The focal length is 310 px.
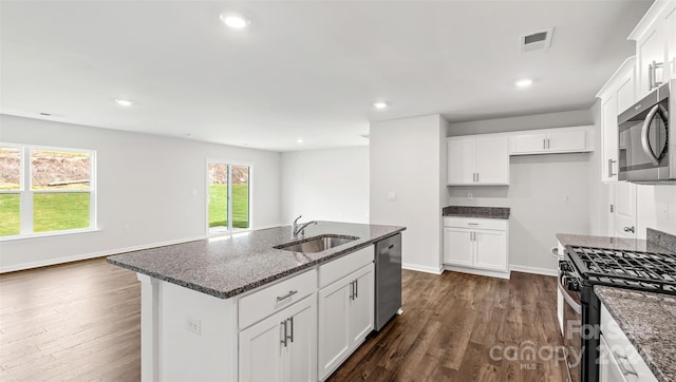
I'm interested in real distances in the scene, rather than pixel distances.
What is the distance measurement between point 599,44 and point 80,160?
7.34 meters

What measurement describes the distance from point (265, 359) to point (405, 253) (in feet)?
11.9

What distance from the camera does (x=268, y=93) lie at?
3537 millimetres

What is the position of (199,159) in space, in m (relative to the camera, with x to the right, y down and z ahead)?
(-3.30, -0.74, 7.34)

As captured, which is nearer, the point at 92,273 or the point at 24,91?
the point at 24,91

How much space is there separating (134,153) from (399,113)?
17.1 ft

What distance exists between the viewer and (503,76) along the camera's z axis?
3.03m

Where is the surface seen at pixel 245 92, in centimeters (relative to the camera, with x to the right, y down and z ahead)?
(-105, -112, 350)

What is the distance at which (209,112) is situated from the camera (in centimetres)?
446

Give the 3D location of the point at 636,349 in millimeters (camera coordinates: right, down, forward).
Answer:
(895, 477, 926)

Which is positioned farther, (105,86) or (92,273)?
(92,273)

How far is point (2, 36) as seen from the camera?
2.22 m

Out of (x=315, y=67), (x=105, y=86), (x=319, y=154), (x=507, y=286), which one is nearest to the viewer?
(x=315, y=67)

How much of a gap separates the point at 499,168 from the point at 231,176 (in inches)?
251

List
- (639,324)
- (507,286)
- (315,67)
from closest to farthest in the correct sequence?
(639,324), (315,67), (507,286)

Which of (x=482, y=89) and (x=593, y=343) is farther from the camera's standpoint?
(x=482, y=89)

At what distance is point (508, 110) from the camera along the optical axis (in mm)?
4344

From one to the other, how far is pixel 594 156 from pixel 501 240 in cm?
162

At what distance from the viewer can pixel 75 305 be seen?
3391 mm

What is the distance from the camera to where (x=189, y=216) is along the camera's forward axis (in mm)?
7188

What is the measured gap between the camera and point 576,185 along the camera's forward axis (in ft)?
14.6

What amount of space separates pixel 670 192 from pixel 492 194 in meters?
2.81

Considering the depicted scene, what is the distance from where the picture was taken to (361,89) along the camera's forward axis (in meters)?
3.42
